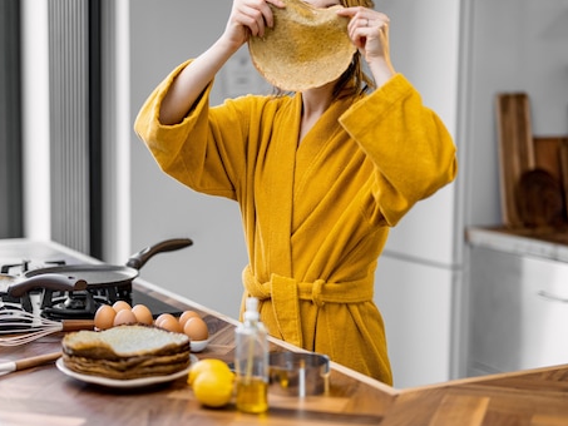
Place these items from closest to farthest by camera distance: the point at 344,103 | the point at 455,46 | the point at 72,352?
the point at 72,352 < the point at 344,103 < the point at 455,46

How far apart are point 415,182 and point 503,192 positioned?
180 centimetres

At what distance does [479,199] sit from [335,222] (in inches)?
61.5

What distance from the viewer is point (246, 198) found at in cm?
216

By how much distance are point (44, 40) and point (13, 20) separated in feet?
0.95

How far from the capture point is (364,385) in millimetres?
1573

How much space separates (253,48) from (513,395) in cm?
88

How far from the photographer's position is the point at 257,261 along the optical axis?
6.92 ft

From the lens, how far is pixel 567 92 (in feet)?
11.8

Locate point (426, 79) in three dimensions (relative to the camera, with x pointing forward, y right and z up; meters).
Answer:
(3.49, 0.50, 0.47)

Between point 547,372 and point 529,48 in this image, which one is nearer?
point 547,372

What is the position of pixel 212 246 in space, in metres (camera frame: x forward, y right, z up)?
(3.61, -0.26, -0.12)

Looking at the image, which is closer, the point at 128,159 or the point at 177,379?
the point at 177,379

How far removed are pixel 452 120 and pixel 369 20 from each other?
1586 millimetres

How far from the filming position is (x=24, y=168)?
376 centimetres

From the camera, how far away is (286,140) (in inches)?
82.9

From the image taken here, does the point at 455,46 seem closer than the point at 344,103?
No

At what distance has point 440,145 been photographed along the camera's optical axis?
180 cm

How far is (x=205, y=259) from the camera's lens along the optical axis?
360 centimetres

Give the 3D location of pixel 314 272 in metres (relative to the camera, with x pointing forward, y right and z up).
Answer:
(2.03, 0.06, -0.12)

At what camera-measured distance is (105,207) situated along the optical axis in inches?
141

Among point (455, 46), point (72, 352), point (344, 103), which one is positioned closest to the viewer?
point (72, 352)

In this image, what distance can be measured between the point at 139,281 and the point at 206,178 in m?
0.51
